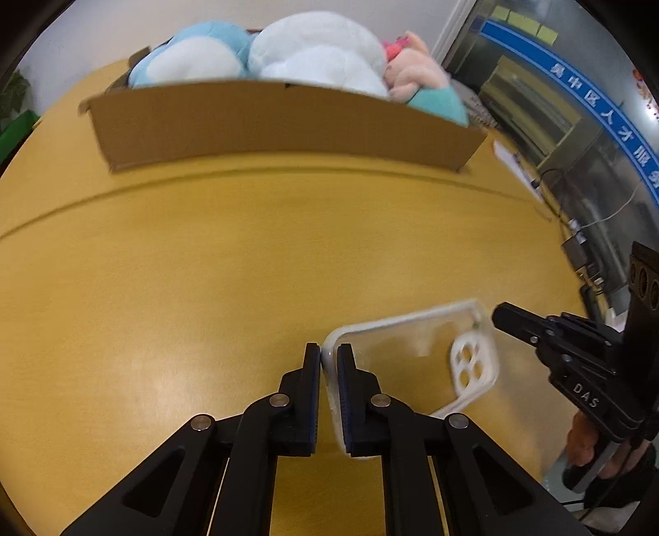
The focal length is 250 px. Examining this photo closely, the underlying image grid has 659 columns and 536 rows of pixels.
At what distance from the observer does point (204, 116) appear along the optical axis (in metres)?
0.157

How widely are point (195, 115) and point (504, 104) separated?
105.4 centimetres

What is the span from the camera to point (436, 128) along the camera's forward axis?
226 millimetres

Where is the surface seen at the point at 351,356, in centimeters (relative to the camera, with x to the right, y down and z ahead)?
(1.1, 3.1, 10.5)

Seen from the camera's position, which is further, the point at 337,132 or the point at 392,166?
the point at 392,166

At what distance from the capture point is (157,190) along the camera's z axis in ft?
0.576

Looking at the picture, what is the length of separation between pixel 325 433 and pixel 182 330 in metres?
0.108

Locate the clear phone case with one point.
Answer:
(412, 355)

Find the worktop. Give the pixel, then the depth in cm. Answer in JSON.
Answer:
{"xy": [206, 268], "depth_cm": 16.0}

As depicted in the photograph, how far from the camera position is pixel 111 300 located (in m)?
0.130

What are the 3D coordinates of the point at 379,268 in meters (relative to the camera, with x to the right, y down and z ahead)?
(0.042, -0.012, 0.195)

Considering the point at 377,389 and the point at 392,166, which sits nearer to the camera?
the point at 377,389

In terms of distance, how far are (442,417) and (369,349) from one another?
0.249 feet

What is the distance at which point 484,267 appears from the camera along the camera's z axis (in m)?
0.233

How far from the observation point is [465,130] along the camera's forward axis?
0.234 m

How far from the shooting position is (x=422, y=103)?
228mm

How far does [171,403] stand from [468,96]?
39.36 inches

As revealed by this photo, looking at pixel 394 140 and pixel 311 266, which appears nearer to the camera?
pixel 311 266

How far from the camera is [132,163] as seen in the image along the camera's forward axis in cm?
16.9
